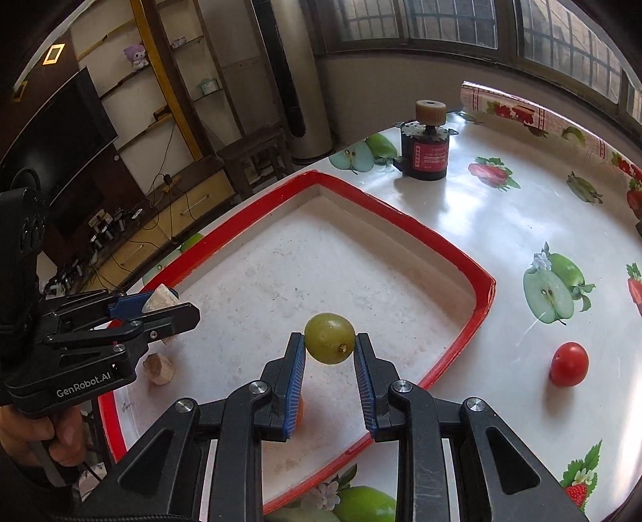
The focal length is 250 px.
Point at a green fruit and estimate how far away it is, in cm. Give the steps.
Pixel: (328, 334)
Endpoints: (329, 312), (329, 364)
Span in the image = 364 - 312 = 52 px
Physical span ≈ 2.5 cm
Distance = focal length * physical span / span in the image = 250 * 2.5 / 52 = 12.0 cm
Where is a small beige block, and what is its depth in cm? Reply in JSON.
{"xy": [159, 370], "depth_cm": 14.8}
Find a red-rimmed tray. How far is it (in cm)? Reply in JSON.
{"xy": [371, 238], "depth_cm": 20.9}
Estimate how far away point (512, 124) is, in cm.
29.2
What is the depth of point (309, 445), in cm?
12.5
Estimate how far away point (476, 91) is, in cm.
28.0
